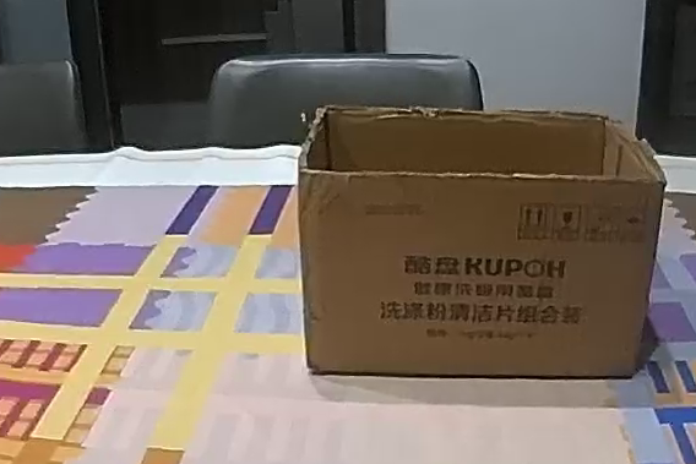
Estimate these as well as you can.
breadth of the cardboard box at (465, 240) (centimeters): 22.6
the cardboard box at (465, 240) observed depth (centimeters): 46.4
